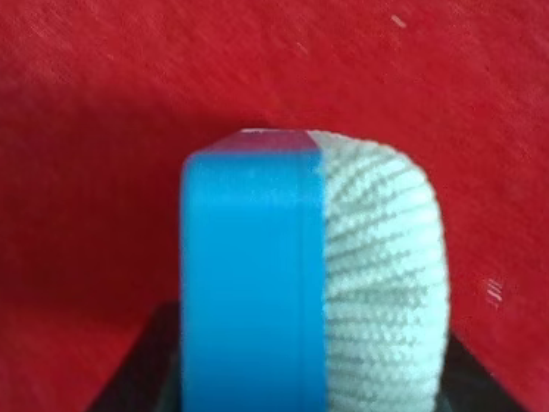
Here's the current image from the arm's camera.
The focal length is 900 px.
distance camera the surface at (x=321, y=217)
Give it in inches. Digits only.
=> 3.3
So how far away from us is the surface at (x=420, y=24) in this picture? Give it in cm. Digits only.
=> 20.2
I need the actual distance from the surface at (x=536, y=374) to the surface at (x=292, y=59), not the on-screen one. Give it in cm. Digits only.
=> 10.9
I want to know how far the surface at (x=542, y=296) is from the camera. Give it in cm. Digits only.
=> 23.4
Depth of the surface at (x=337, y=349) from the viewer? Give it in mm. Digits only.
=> 88
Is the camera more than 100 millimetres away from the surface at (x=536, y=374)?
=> Yep
